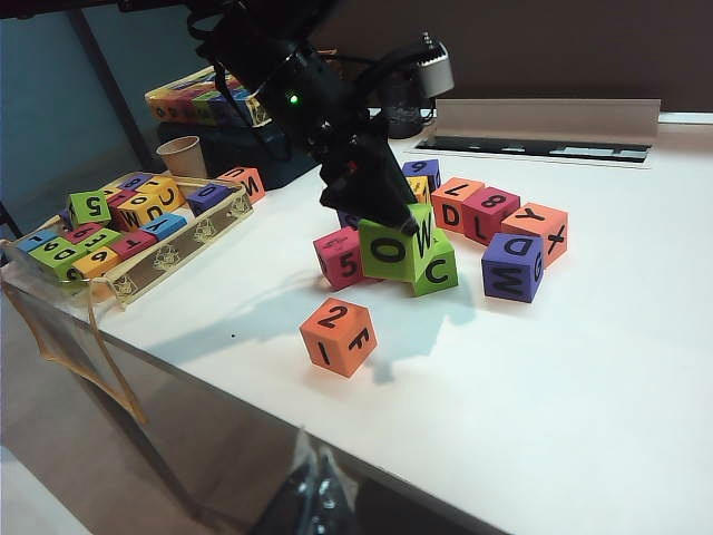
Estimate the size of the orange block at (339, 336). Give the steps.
True span ≈ 8.0 cm
Edge pixels: (313, 363), (367, 309)
Apparent span = sqrt((367 - 313)^2 + (363 - 309)^2) = 76 px
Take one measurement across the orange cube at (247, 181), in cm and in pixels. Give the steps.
True span ≈ 6.8 cm
Edge pixels: (232, 169), (264, 194)
Apparent span = sqrt((264 - 232)^2 + (194 - 169)^2) = 41 px
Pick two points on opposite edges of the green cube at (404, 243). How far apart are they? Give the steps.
True span ≈ 6.4 cm
Edge pixels: (360, 243), (432, 243)
Apparent span = 432 - 360 = 72 px
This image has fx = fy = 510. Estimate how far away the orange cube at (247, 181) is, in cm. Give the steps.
Distance from the camera = focal length * true span / apparent span = 510 * 6.8 / 41 = 84.6 cm
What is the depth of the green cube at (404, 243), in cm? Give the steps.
Distance from the camera = focal length * true span / apparent span = 510 * 6.4 / 72 = 45.3 cm
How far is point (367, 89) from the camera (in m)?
0.371
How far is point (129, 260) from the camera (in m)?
0.689
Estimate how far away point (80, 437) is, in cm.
155.0
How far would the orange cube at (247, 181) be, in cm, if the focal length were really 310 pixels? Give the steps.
Distance from the camera = focal length * true span / apparent span = 310 * 6.8 / 41 = 51.4 cm
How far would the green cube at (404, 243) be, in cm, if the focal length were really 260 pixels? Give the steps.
Distance from the camera = focal length * true span / apparent span = 260 * 6.4 / 72 = 23.1 cm
